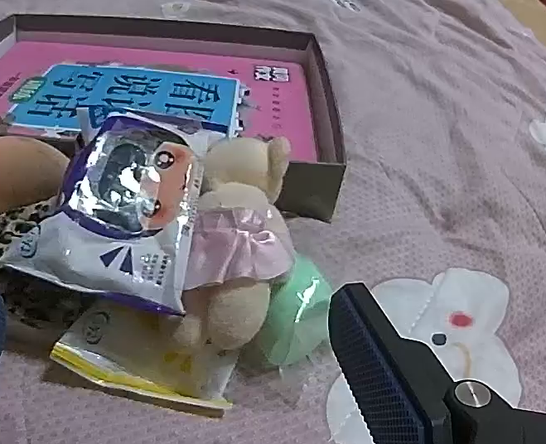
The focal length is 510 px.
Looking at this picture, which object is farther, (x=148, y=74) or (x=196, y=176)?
(x=148, y=74)

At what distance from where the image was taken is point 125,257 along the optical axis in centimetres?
19.5

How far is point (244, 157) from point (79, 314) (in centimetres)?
10.3

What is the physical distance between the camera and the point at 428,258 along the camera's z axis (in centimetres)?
29.3

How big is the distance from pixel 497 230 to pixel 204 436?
234 millimetres

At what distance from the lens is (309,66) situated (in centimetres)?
45.7

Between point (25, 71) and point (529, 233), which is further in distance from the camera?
point (25, 71)

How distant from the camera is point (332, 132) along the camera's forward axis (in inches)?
12.88

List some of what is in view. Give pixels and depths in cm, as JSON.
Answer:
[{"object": "pink satin dress", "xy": [234, 230], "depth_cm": 21.1}, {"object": "flat yellow-and-white sachet", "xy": [143, 354], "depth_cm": 20.7}]

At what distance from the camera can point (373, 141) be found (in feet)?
1.232

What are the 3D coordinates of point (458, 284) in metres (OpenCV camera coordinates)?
(0.107, 0.037, 0.279)

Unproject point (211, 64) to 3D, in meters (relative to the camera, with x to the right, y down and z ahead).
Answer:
(-0.054, -0.142, 0.446)

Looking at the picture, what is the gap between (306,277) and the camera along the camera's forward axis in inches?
8.99

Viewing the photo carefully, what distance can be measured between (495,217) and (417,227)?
68mm

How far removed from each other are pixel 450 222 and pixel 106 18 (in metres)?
0.356

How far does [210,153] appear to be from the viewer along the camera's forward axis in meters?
0.234

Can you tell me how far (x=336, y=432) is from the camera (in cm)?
20.9
